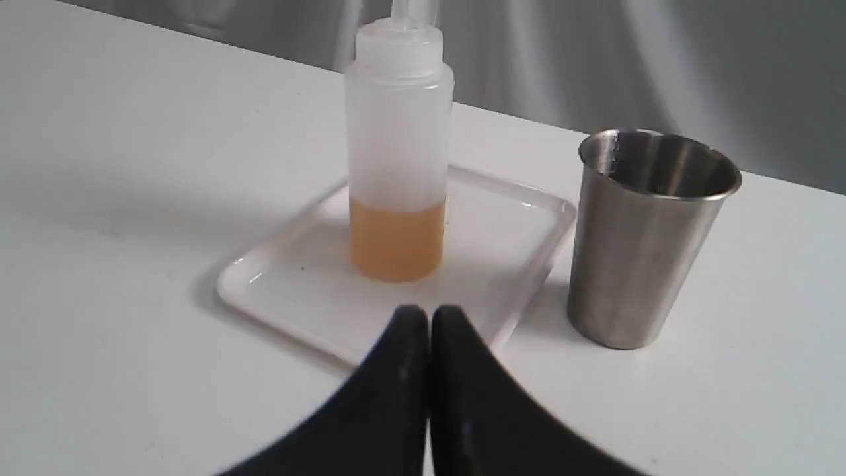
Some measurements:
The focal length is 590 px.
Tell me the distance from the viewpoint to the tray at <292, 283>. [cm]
About 40.3cm.

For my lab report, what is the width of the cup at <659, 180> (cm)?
Maybe 7.2cm.

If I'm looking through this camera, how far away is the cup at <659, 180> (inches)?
14.7in, roughly.

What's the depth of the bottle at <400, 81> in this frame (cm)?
Maybe 34.0cm.

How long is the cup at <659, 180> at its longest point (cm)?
Roughly 13.5cm.

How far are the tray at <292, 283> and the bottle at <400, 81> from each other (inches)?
Roughly 6.2in.

